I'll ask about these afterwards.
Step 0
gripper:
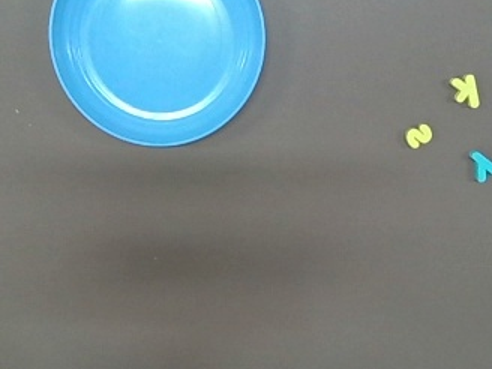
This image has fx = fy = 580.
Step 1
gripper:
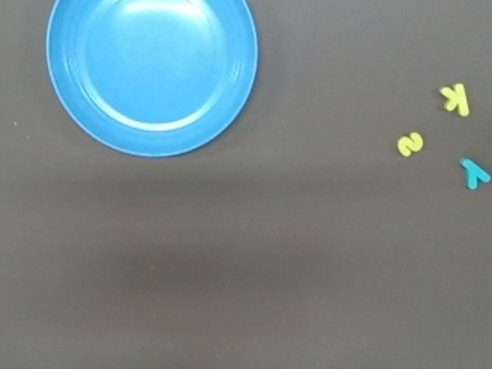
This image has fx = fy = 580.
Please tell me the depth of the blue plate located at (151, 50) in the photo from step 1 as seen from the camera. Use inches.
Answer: about 21.9 inches
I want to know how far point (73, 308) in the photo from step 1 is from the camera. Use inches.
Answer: about 24.3 inches
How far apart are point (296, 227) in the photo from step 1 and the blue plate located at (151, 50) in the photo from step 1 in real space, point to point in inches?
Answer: about 9.1 inches
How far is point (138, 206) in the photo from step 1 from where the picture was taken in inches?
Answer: about 23.4 inches
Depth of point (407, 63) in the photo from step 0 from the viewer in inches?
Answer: about 22.2 inches
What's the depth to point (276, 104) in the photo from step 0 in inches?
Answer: about 22.4 inches
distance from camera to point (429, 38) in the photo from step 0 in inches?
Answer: about 22.0 inches
